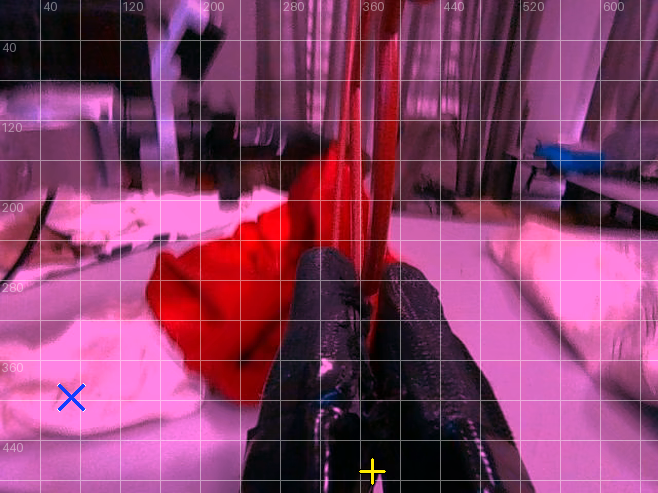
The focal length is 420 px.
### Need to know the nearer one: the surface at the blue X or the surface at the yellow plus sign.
surface at the yellow plus sign

